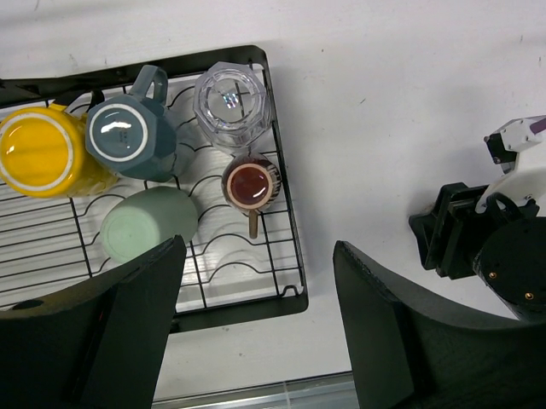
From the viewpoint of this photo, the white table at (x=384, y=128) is 41.6 centimetres away.
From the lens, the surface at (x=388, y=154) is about 41.9 centimetres away.
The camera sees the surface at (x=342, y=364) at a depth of 44.4 centimetres.
